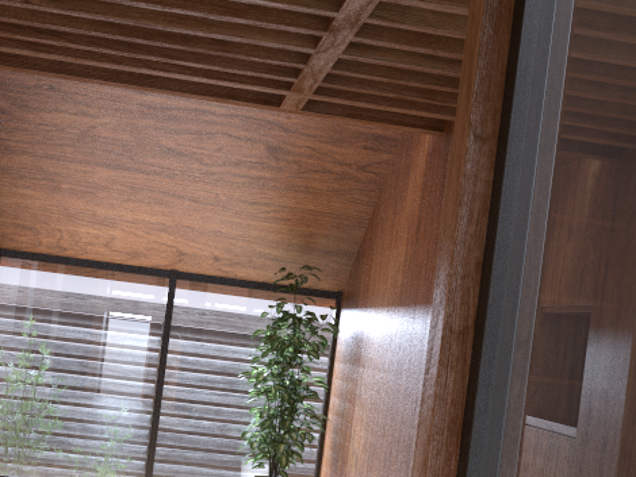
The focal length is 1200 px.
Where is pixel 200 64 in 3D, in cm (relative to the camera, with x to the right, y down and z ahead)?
(-49, -73, 513)

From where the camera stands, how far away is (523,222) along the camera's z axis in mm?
1960

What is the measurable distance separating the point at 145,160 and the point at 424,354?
2457 millimetres

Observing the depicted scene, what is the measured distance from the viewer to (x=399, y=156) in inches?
276

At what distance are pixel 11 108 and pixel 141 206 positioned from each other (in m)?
1.09

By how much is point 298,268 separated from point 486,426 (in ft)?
20.5

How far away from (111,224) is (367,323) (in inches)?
72.6

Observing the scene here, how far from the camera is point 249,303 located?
27.4 ft

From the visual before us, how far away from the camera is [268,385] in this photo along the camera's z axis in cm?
789

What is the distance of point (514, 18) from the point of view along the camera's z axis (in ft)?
6.83

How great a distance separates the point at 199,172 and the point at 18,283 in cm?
167

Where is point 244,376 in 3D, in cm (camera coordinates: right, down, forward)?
(-48, 89, 773)

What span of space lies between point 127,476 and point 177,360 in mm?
870

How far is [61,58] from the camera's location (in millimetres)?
5370

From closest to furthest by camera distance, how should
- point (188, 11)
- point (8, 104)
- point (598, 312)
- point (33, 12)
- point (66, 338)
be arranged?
point (598, 312) → point (188, 11) → point (33, 12) → point (8, 104) → point (66, 338)

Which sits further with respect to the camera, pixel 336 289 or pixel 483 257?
pixel 336 289

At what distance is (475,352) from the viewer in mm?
2024

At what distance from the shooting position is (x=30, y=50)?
5.30 m

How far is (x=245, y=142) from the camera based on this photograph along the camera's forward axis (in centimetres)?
715

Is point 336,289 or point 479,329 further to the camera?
point 336,289

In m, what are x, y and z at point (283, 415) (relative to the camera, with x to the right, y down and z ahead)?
(-0.22, 1.15, 7.72)

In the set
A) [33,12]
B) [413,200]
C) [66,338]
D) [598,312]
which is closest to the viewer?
[598,312]

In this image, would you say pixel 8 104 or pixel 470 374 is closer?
pixel 470 374
